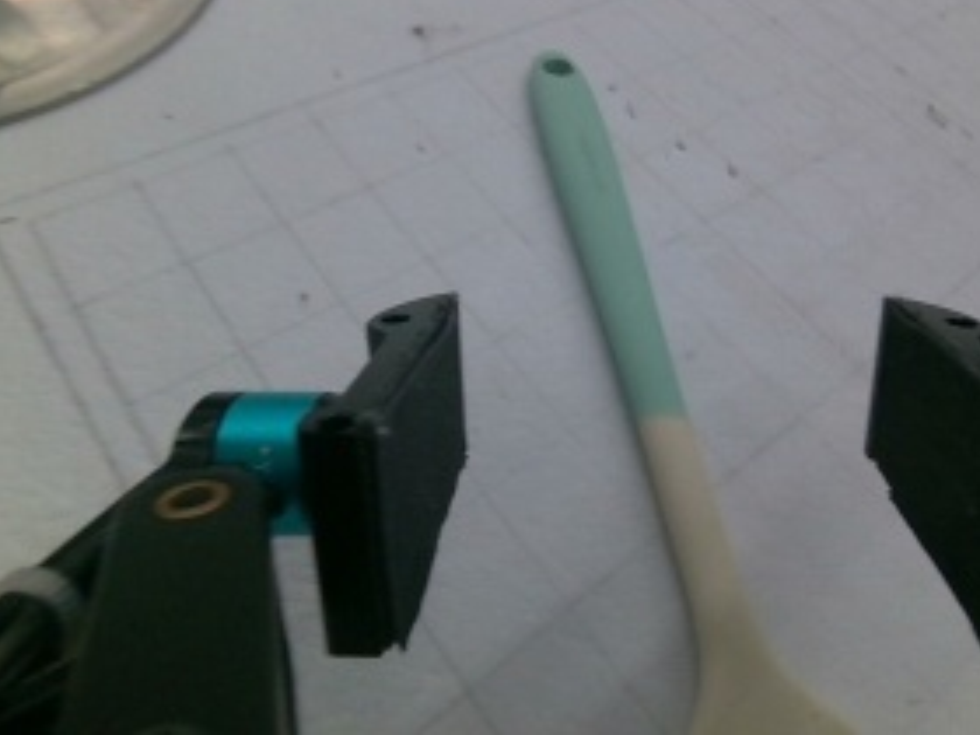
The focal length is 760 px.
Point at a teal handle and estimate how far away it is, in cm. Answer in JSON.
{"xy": [565, 113], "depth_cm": 18.6}
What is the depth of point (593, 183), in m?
0.175
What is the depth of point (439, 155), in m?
0.176
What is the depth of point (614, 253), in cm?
16.5
